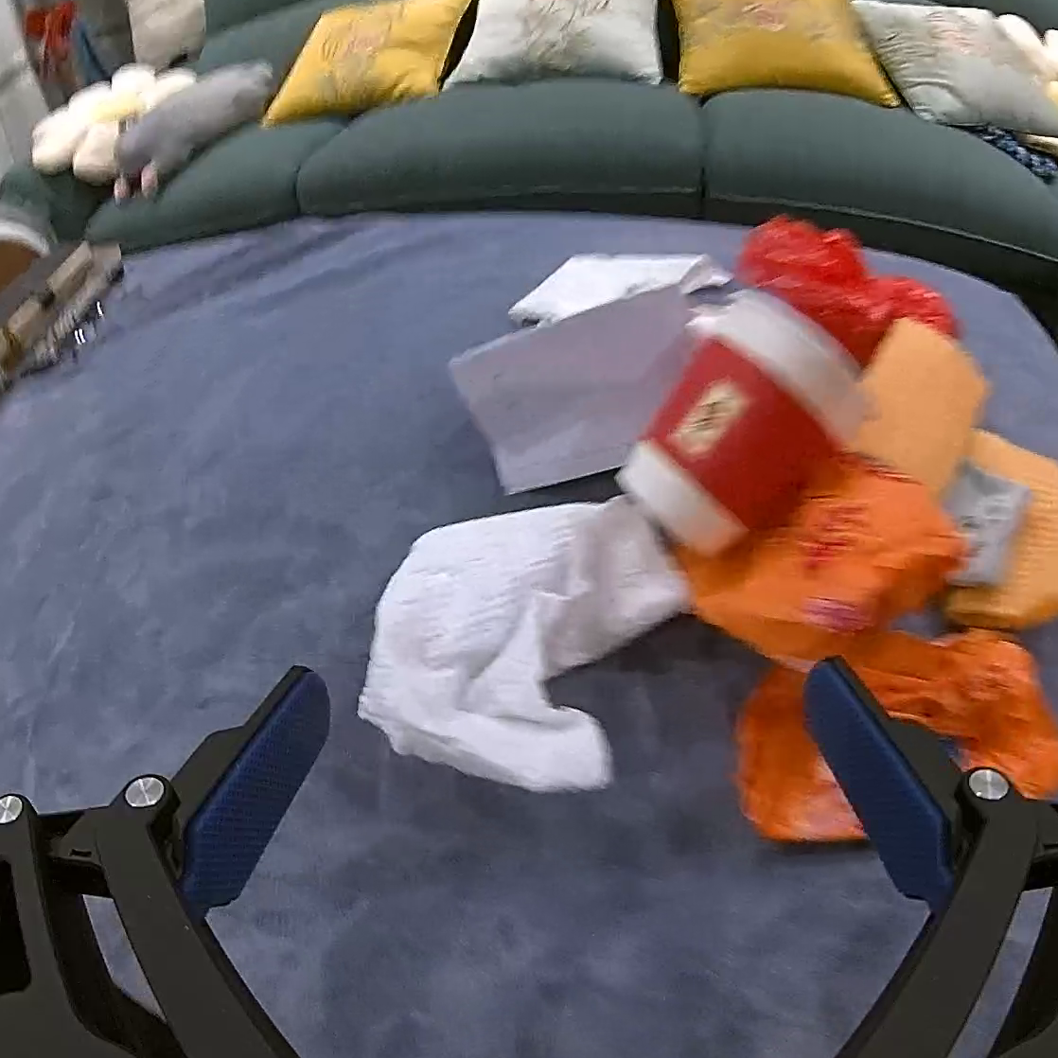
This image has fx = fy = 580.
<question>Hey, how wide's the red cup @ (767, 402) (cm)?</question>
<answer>About 6.2 centimeters.</answer>
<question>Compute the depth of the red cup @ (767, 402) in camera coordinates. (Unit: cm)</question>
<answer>Depth: 19.3 centimeters.</answer>
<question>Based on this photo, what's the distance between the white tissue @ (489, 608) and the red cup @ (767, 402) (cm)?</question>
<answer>Just about 12.4 centimeters.</answer>
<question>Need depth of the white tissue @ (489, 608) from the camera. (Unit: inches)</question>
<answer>The white tissue @ (489, 608) sits about 8.2 inches away.</answer>
